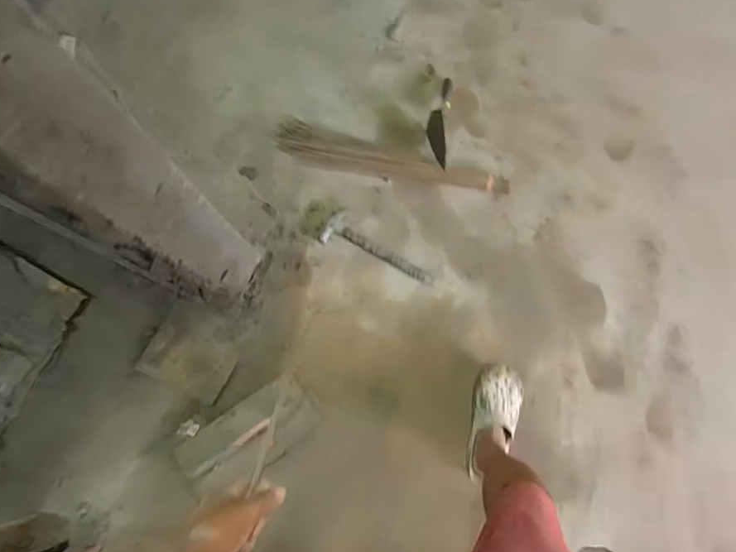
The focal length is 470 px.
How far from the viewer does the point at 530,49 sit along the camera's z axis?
1500 millimetres

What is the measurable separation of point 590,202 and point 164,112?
1306 millimetres

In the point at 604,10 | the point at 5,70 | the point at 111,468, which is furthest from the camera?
the point at 604,10

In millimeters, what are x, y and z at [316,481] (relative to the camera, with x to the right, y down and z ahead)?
(-130, 537, 1245)

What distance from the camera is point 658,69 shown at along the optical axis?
136.1cm

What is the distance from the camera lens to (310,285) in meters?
1.326

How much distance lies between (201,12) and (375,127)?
710 mm

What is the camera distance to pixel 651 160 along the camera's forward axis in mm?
1347

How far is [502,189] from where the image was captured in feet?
4.411

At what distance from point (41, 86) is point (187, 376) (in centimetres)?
87.5

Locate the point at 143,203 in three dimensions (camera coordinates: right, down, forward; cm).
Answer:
(-36.0, -11.8, 79.8)

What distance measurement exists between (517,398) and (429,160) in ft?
2.387

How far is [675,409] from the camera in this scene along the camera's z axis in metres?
1.171

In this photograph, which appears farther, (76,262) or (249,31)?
(249,31)

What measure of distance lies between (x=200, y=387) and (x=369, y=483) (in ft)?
1.669

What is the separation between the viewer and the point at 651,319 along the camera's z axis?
4.072 ft

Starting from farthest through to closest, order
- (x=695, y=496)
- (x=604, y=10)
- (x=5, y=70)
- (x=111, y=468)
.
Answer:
(x=604, y=10), (x=111, y=468), (x=695, y=496), (x=5, y=70)

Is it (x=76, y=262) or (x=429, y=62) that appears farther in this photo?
(x=429, y=62)

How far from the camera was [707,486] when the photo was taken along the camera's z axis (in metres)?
1.098

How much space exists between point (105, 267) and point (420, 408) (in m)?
0.947

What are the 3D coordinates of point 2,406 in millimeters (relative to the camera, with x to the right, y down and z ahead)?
(-951, 344, 1318)

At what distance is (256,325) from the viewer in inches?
50.93

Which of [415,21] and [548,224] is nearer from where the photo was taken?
[548,224]
